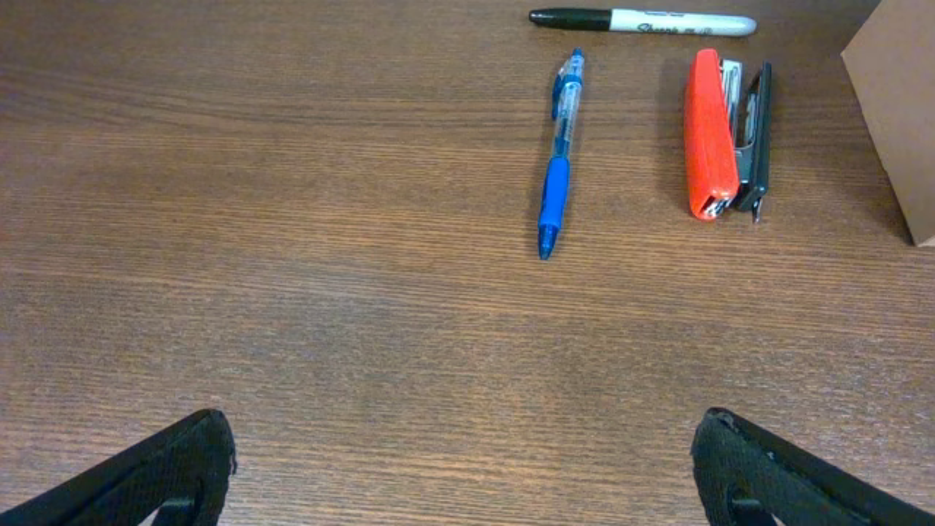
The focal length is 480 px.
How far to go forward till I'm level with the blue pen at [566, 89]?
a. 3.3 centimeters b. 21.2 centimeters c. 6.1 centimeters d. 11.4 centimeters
b
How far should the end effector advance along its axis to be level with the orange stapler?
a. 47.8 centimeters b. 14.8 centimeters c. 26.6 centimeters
b
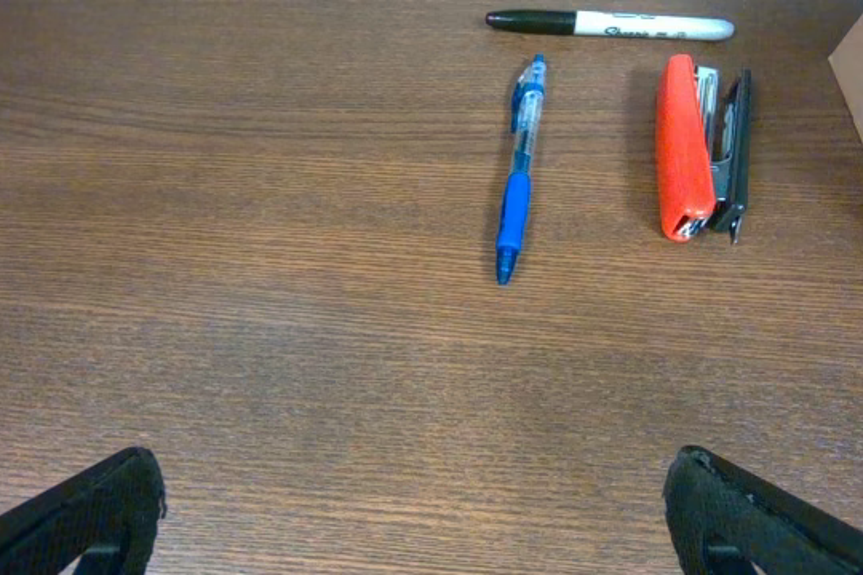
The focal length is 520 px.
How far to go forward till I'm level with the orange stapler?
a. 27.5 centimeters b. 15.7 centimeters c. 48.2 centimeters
b
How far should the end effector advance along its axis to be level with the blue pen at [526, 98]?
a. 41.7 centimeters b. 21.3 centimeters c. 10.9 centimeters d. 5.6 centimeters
b
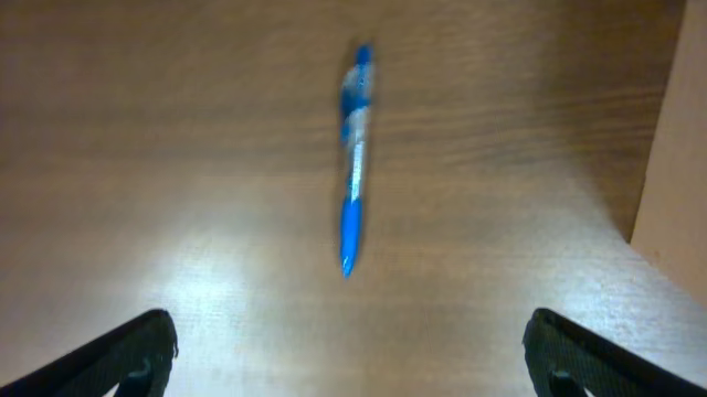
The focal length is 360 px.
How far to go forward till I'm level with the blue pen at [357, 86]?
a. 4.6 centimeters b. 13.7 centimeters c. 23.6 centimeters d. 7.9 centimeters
b
